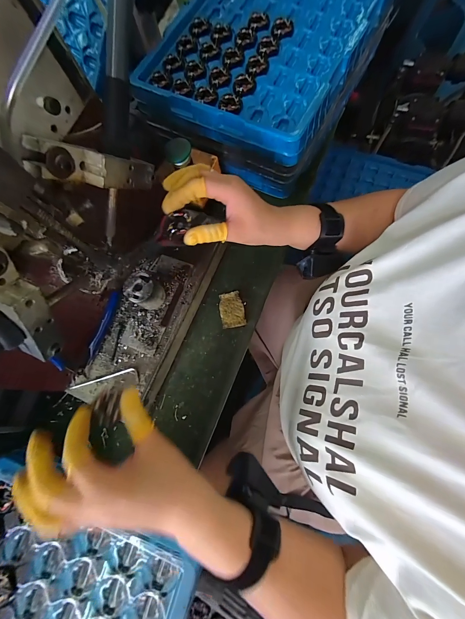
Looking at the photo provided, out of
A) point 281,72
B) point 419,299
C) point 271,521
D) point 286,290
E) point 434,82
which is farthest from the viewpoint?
point 434,82

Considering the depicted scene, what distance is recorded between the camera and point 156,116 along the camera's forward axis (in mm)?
415

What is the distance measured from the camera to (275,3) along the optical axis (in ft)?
1.36

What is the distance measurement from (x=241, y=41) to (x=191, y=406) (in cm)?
53.2

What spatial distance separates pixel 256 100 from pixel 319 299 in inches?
11.40

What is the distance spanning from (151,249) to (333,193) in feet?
1.86

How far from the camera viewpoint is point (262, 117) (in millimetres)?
369

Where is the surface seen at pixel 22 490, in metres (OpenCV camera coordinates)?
(-0.169, 0.146, 0.217)

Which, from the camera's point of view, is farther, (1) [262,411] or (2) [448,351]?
(1) [262,411]

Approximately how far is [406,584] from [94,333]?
370 mm

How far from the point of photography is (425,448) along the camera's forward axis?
178mm

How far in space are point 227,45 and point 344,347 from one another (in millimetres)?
465

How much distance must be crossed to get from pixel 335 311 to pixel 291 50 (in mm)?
391

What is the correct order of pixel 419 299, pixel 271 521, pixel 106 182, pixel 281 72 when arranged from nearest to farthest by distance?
1. pixel 106 182
2. pixel 419 299
3. pixel 271 521
4. pixel 281 72

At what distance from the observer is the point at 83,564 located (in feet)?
0.95

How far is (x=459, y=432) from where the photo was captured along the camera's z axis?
166 mm

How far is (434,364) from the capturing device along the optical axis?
0.638 feet

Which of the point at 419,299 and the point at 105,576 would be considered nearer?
the point at 419,299

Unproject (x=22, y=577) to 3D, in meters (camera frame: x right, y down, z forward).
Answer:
(-0.227, 0.290, 0.290)

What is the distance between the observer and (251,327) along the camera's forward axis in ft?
1.29

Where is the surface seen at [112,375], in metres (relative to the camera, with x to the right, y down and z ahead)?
(-0.153, 0.084, 0.344)

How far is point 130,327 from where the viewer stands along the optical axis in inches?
13.69
